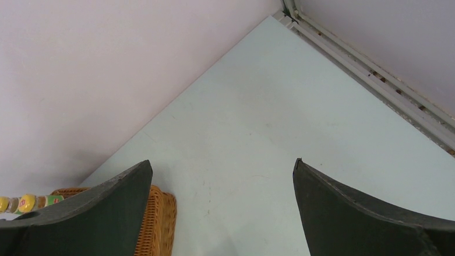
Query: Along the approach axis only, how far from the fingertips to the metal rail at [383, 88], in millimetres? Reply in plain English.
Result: The forward distance from the fingertips along the gripper's axis to the metal rail at [383, 88] is 273 mm.
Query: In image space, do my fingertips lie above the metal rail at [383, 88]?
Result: No.
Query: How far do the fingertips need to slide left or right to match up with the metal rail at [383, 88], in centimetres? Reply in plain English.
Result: The lateral offset of the metal rail at [383, 88] from the gripper fingertips is 28.9 cm right.
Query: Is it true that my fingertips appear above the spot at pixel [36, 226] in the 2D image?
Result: Yes.
